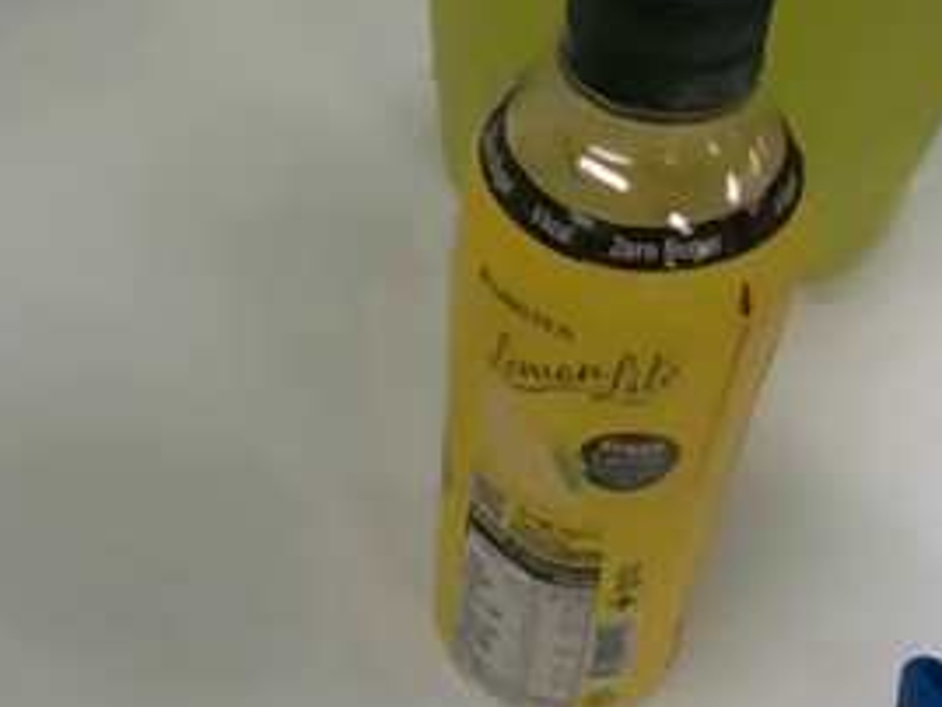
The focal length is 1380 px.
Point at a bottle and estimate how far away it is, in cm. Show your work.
Position in the image: (625, 260)
Edge pixels: (457, 281), (783, 324)
Size in pixels = √((783 - 457)² + (324 - 281)²) = 329 px
True size ≈ 5.7 cm
Distance = focal length · true size / size in pixels = 1380 · 5.7 / 329 = 23.9 cm
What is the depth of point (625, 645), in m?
0.308
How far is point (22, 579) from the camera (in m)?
0.362
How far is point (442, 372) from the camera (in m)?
0.411
